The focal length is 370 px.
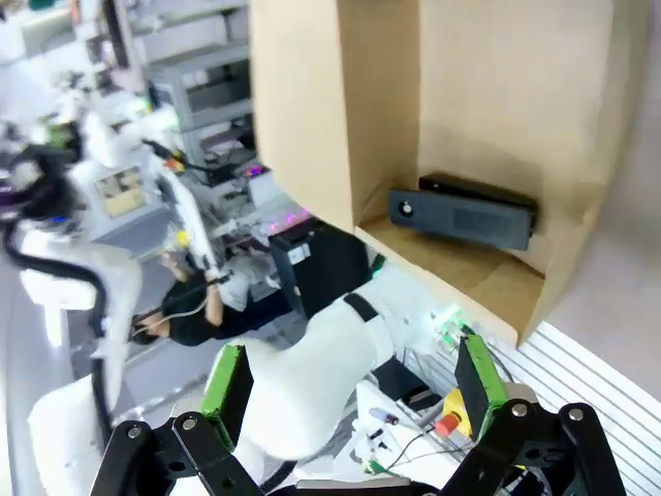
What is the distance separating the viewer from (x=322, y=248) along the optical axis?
1977 millimetres

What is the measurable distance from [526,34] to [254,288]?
2550mm

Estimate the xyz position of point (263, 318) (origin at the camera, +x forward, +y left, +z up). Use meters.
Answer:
(2.635, 0.467, -0.452)

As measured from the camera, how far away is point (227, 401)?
0.112 m

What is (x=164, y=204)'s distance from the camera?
2.627 m

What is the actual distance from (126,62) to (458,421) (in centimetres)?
178.5

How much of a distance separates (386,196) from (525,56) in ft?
0.571

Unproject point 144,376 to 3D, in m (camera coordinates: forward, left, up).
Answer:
(3.320, 1.851, -1.211)

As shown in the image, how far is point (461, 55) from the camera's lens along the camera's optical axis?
250 mm

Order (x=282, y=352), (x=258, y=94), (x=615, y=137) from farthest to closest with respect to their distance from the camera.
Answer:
(x=282, y=352)
(x=258, y=94)
(x=615, y=137)

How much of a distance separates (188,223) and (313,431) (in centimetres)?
189.0

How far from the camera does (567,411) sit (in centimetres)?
8.3

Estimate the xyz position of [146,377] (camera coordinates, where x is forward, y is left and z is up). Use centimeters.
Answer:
(330.5, 182.0, -121.4)

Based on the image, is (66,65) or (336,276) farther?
(66,65)

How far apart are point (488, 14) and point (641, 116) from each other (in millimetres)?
126

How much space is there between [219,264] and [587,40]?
201.9 cm

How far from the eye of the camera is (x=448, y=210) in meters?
0.287

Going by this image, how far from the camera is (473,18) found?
0.728ft

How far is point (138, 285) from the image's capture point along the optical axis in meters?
0.502

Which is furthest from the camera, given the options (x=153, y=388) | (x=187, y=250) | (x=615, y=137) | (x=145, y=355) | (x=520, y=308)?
(x=145, y=355)

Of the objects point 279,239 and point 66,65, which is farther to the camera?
point 66,65

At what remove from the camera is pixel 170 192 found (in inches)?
87.03

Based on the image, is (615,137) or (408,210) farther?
(408,210)
